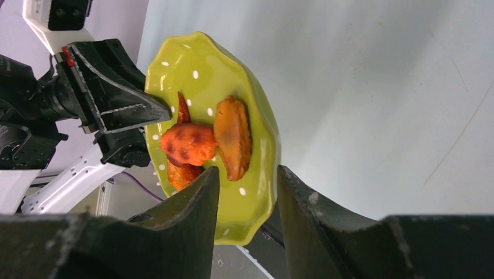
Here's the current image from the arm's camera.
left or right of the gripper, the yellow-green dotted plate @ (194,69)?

left

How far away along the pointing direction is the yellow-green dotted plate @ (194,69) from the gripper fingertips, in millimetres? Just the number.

110

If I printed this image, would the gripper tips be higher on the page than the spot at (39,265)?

yes

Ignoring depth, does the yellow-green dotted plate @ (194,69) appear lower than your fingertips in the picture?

no

